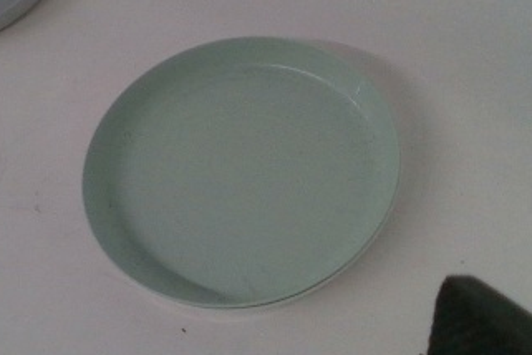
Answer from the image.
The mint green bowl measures one hundred eighty-two millimetres across.
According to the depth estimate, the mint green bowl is four hundred forty-seven millimetres from the camera.
